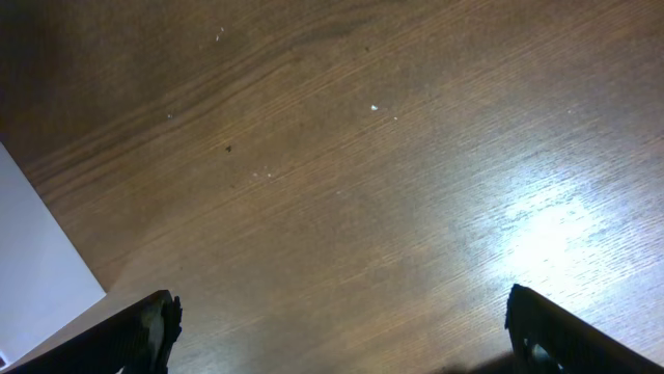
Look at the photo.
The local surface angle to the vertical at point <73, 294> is 3 deg.
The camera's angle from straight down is 11 deg.
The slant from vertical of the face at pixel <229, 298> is 90 deg.
